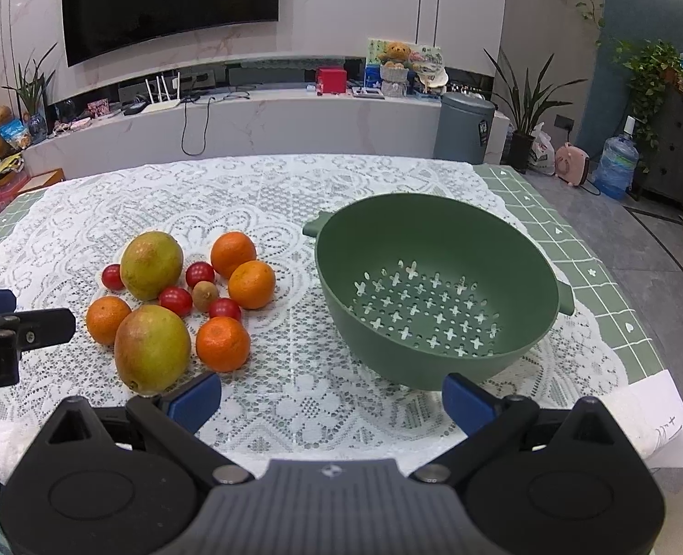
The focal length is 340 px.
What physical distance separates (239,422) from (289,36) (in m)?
1.780

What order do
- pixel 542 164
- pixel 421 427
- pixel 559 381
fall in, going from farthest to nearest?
pixel 542 164, pixel 559 381, pixel 421 427

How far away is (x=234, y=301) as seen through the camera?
0.953 feet

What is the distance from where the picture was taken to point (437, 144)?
1.507 meters

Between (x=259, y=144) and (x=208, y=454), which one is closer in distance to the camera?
(x=208, y=454)

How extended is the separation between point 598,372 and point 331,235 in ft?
0.981

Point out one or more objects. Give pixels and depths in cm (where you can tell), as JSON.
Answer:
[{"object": "white paper", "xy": [658, 425]}, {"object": "green colander", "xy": [434, 288], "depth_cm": 34.5}]

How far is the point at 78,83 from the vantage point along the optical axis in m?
1.317

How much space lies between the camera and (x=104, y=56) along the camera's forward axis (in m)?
1.247

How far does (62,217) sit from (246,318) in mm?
440

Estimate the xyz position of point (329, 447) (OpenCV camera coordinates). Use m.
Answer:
(-0.008, 0.117, 0.218)

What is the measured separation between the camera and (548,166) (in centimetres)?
171.6

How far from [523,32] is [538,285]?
6.564 feet

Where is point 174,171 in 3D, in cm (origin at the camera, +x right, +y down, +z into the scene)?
(-29.8, -19.3, 54.5)

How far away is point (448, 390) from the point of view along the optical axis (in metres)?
0.124

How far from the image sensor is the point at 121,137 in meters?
1.384

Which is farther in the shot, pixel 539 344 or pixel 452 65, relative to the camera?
pixel 452 65

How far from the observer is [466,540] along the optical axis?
3.6cm
